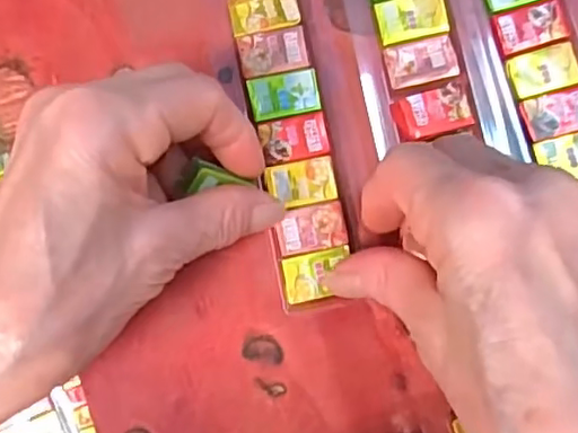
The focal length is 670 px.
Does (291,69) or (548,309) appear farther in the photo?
(291,69)

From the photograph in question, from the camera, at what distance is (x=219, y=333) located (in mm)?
247

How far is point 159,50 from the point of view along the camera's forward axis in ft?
0.836

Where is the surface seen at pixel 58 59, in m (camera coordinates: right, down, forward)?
(-0.089, -0.060, 0.258)

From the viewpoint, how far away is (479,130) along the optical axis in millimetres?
245

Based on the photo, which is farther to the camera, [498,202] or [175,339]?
[175,339]

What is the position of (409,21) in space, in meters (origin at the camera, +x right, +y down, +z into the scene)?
(0.045, -0.072, 0.250)

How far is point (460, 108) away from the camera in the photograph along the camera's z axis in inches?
9.68

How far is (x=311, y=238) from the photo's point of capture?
0.242 meters

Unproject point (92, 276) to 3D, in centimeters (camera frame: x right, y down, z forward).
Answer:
(-5.4, 1.7, 18.4)

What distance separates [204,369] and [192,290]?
2.9 centimetres

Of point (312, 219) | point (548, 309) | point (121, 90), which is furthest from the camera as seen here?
point (312, 219)

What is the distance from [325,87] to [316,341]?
9.5cm

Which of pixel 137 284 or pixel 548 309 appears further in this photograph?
pixel 137 284

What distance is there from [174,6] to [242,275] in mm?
107

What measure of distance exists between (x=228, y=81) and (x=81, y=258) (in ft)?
0.343

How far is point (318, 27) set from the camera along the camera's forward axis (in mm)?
259

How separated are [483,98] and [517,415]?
0.125 meters

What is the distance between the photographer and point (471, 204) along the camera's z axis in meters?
0.169

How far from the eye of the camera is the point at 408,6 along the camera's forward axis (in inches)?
9.88

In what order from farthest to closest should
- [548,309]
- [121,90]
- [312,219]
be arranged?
[312,219], [121,90], [548,309]

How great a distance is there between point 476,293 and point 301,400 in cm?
10.1

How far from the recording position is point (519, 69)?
0.249m
